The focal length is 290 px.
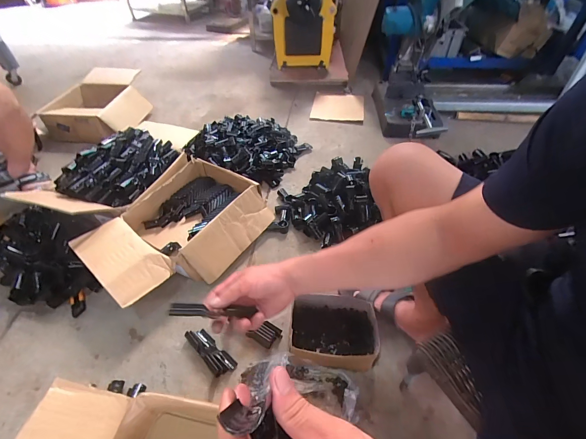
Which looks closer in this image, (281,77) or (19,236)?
(19,236)

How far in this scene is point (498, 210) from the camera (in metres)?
0.33

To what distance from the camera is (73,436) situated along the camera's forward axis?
0.48 metres

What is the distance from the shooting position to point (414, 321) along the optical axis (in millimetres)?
675

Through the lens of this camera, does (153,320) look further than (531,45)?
No

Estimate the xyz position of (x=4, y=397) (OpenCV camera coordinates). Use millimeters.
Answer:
(-665, 409, 674)

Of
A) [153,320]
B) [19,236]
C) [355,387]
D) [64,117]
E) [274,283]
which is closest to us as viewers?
[274,283]

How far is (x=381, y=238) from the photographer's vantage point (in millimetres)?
431

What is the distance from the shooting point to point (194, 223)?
94.0cm

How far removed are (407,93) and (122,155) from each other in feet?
4.47

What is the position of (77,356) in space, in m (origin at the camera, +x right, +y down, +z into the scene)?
(-0.533, 0.339, 0.724)

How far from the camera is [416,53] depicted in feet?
5.05

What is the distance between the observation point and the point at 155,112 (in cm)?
162.7

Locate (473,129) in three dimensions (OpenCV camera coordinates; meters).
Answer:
(0.910, -0.456, 1.475)

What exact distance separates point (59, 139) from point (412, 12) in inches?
72.44

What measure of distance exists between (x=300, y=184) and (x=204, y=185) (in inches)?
14.00

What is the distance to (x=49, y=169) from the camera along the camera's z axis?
1408mm

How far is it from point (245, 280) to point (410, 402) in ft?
1.62

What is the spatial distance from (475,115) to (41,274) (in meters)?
1.93

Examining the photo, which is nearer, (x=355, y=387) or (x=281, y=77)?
(x=355, y=387)

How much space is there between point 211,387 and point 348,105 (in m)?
1.43

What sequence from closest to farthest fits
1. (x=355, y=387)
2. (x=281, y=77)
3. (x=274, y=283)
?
(x=274, y=283) < (x=355, y=387) < (x=281, y=77)

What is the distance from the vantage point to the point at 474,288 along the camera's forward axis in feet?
1.75
